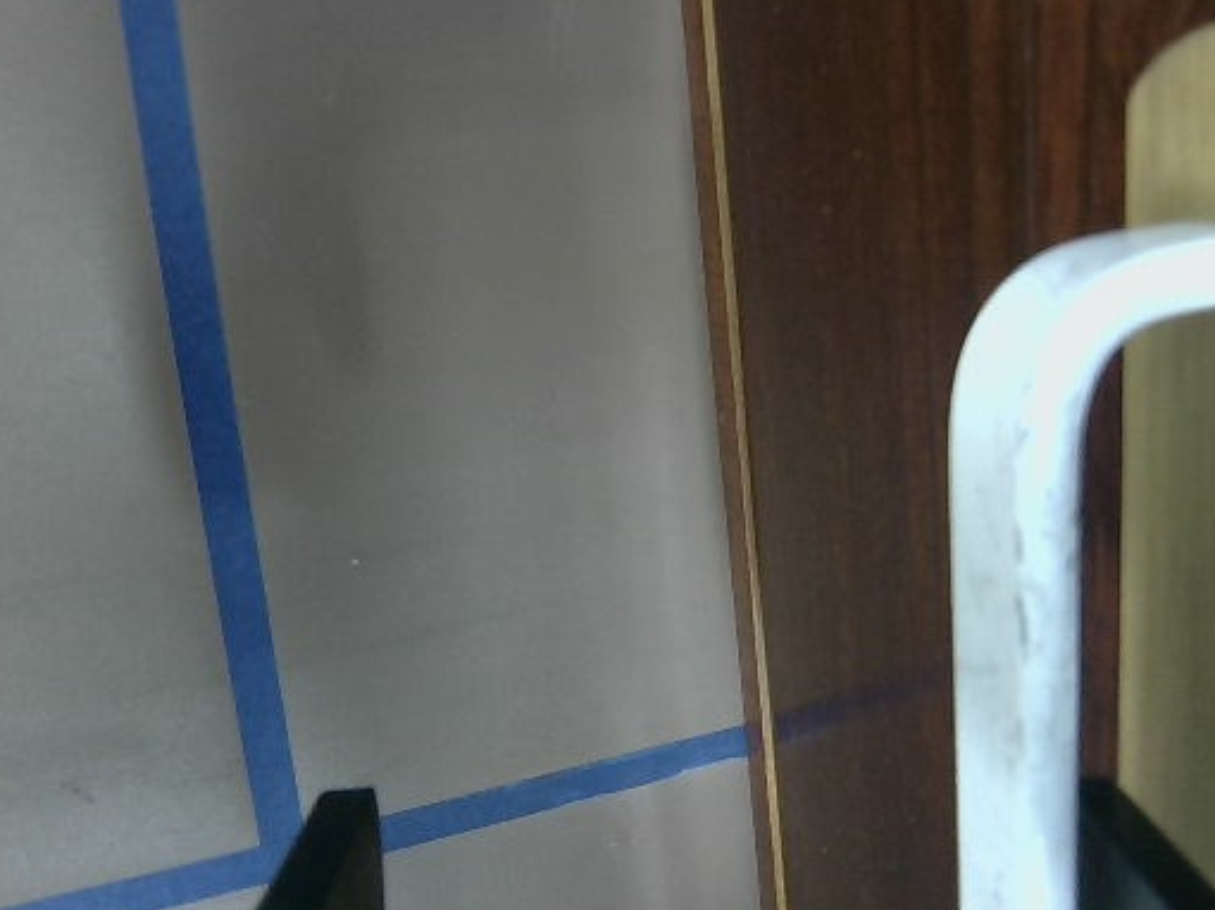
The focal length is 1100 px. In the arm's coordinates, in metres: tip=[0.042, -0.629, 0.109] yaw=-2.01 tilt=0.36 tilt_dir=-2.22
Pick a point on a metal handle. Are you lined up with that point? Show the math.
Metal handle: pixel (1020, 601)
Where the gripper would land: (515, 571)
Gap right in the picture ≈ 0.015 m
Gap up in the picture ≈ 0.045 m (as if seen from straight overhead; perspective puts the point's pixel below the landing spot)
Picture right, in the arm's axes = (cos(yaw), sin(yaw)) = (cos(-2.01), sin(-2.01)) = (-0.425, -0.905)
Picture up, in the arm's axes = (-sin(yaw), cos(yaw)) = (0.905, -0.425)
Move = gap right × picture right + gap up × picture up = 0.015 × (-0.425, -0.905) + 0.045 × (0.905, -0.425) = (0.034, -0.033) m
Target = tip + move = (0.042, -0.629) + (0.034, -0.033) = (0.076, -0.662) m
Length of the move = √(0.034² + (-0.033)²) = 0.047 m
Lined up (within 0.02 m)? 0.047 ≥ 0.02, so no
